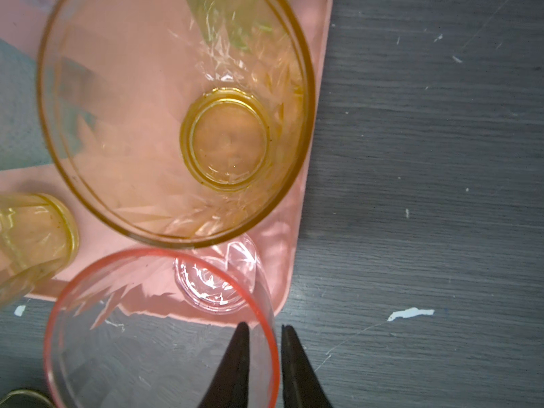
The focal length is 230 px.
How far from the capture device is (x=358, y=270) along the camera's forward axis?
170 millimetres

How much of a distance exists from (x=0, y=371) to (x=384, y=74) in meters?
0.37

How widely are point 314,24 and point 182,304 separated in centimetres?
19.2

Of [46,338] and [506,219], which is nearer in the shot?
[46,338]

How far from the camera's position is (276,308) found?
162mm

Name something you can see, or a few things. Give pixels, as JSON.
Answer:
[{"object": "see-through pink tumbler", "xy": [152, 339]}]

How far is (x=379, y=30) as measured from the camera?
15.0cm

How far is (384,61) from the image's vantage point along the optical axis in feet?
0.50

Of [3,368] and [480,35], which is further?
[3,368]

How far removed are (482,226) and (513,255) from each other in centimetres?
3.0

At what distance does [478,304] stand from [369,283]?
0.268 feet

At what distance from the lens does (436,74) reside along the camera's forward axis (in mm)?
153

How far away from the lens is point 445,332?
17.4 cm

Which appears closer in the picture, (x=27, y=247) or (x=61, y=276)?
(x=27, y=247)

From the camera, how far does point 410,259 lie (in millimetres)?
168

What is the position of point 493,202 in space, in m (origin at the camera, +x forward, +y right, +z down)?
(0.162, 0.155, -0.001)

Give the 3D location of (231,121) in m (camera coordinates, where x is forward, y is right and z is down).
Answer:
(0.151, -0.027, -0.051)

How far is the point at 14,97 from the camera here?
10.7 centimetres
